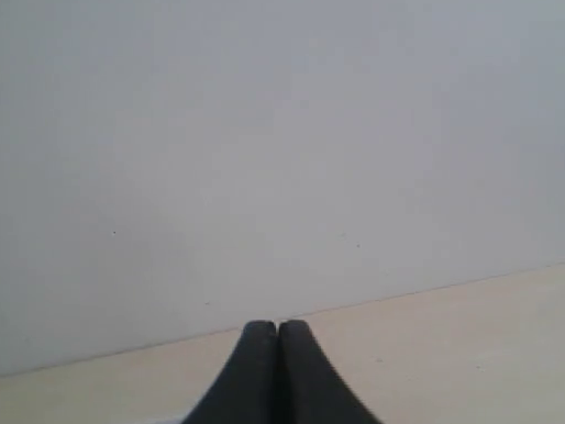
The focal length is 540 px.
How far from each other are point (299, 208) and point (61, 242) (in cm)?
29.7

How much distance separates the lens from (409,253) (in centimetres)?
69.7

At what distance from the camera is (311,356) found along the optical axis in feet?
0.322

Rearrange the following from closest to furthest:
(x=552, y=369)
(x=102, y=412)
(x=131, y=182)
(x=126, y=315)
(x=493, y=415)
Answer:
(x=493, y=415)
(x=552, y=369)
(x=102, y=412)
(x=131, y=182)
(x=126, y=315)

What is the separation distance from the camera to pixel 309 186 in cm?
65.8

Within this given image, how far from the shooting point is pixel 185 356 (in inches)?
26.48

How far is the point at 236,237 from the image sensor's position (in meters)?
0.677

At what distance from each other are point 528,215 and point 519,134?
107mm

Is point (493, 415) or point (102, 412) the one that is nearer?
point (493, 415)

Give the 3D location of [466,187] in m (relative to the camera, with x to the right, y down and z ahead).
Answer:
(0.225, -0.030, 0.669)

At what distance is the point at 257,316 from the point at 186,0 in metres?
0.397

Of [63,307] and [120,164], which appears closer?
[120,164]

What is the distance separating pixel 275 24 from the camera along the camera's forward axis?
1.923 ft

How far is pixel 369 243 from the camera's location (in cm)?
68.9

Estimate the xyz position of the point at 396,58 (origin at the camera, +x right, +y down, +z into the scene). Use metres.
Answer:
(0.126, -0.171, 0.607)

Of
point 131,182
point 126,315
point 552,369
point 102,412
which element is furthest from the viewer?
point 126,315

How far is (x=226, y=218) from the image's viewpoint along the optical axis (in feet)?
2.188

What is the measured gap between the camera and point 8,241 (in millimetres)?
663

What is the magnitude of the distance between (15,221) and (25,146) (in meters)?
0.096

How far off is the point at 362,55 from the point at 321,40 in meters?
0.049

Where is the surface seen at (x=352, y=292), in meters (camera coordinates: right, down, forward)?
(0.092, 0.106, 0.713)

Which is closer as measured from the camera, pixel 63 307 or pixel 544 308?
pixel 544 308

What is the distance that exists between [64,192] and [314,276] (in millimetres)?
325
